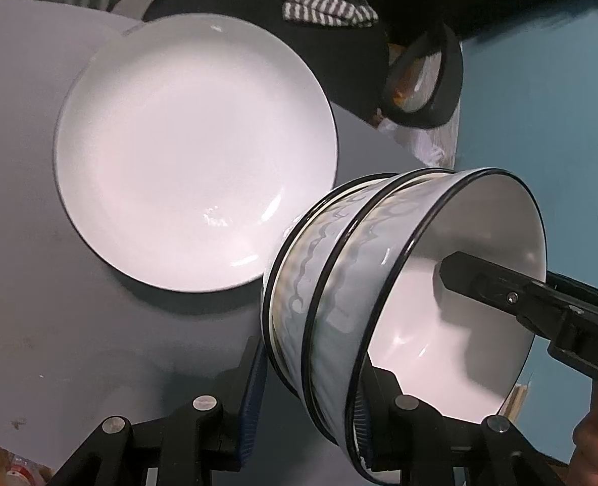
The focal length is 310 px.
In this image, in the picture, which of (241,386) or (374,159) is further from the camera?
(374,159)

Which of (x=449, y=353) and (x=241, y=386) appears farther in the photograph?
(x=449, y=353)

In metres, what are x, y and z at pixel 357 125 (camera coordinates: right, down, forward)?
(0.045, -0.092, 0.227)

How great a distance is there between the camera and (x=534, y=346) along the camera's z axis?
15.57 inches

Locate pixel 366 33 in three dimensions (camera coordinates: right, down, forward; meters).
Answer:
(0.132, -0.420, 0.504)

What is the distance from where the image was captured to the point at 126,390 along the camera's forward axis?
0.498 feet

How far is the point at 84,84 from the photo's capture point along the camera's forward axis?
105mm

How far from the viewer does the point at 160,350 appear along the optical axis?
0.16 metres

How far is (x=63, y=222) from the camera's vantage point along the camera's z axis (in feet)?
0.46

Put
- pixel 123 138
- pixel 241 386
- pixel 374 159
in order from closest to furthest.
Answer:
1. pixel 241 386
2. pixel 123 138
3. pixel 374 159

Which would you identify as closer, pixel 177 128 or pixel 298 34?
pixel 177 128

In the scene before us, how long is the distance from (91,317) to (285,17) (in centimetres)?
52.5

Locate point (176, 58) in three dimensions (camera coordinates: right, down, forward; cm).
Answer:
(-6.7, -10.1, 13.7)

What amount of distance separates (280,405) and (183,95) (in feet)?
0.68

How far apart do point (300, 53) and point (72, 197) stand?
458 mm

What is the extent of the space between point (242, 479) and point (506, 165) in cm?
71.8

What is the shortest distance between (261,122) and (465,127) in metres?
0.73

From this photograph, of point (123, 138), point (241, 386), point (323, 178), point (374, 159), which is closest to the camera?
point (241, 386)

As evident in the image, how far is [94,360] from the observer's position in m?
0.14

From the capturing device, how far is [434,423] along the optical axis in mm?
59

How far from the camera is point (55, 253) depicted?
0.14m

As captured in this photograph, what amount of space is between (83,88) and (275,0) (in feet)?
1.58

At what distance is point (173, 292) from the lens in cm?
16.9
